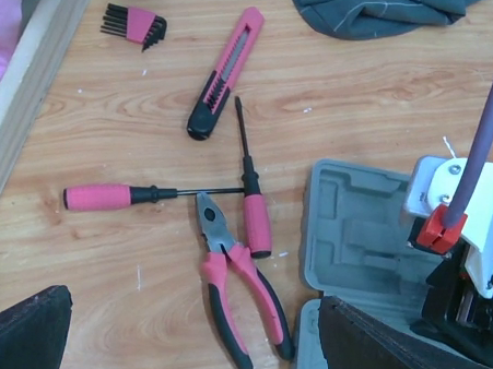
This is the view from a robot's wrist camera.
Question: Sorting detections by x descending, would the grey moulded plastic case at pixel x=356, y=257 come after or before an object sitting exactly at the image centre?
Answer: before

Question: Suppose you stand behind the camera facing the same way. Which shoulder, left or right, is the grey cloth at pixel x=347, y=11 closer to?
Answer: right

